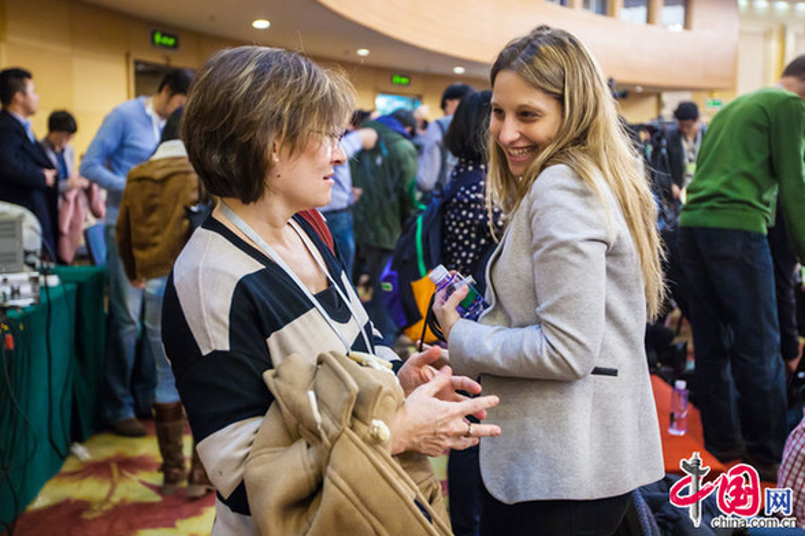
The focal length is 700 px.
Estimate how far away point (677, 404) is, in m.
3.469
